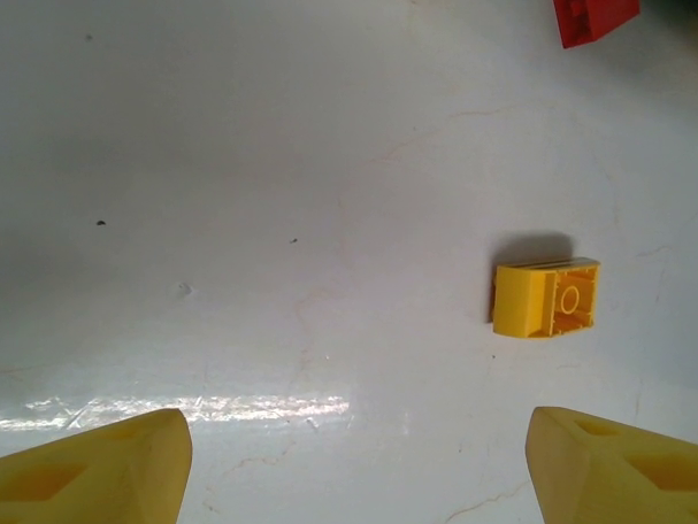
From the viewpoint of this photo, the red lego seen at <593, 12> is 7.7 in away.
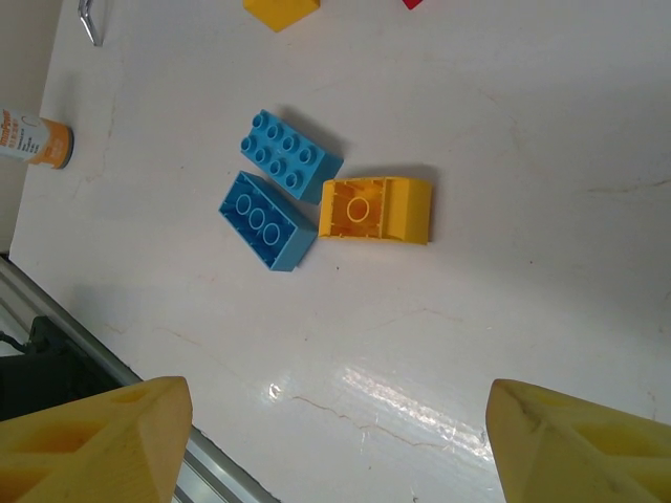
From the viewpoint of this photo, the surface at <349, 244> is 9.3 in away.
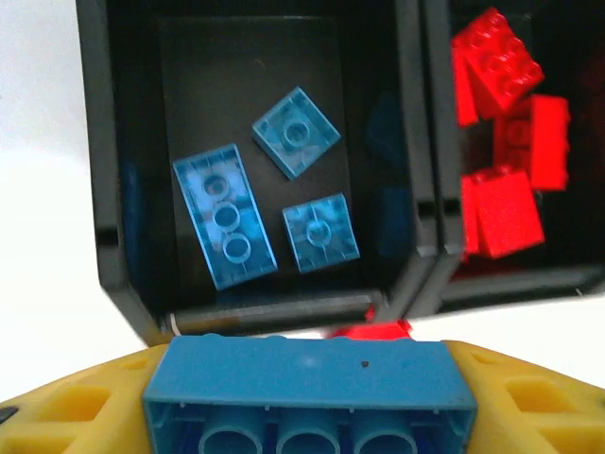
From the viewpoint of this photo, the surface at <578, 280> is 7.5 in away.
